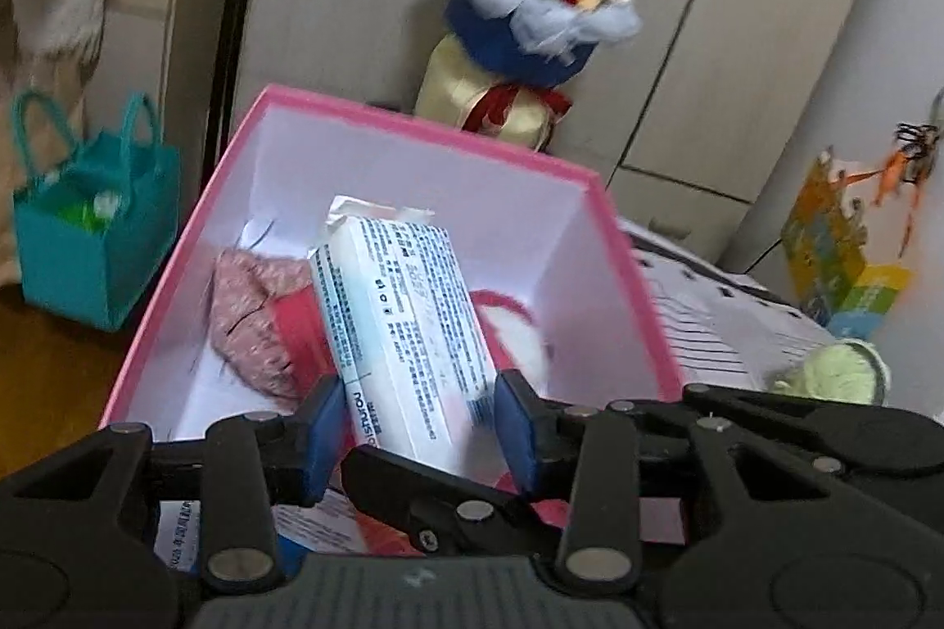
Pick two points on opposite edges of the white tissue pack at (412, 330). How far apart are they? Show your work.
Physical span ≈ 4.2 cm
Edge pixels: (334, 355), (474, 311)
Span in pixels = √((474 - 334)² + (355 - 311)²) = 147 px
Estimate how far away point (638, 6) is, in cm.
92.6
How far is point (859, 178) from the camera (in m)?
0.761
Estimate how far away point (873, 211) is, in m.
0.710
